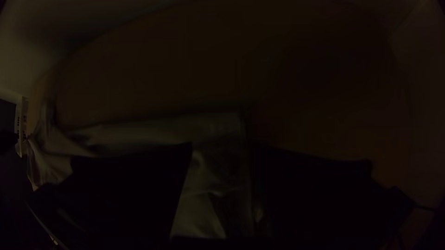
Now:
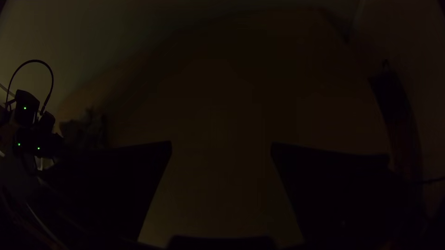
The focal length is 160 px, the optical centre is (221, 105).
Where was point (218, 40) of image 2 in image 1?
[255, 25]
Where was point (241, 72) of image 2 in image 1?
[296, 101]
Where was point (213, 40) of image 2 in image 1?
[246, 23]
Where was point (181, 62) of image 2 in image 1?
[186, 53]
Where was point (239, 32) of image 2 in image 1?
[291, 21]
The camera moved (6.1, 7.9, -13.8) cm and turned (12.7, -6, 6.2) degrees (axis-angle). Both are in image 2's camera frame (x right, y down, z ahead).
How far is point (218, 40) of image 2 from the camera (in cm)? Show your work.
Match in image 1: (255, 25)
Lens distortion: too large to triangulate
Depth by eye ≈ 33.4 cm
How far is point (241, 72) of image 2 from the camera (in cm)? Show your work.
Match in image 1: (296, 101)
Lens distortion: too large to triangulate
Depth by eye ≈ 28.5 cm
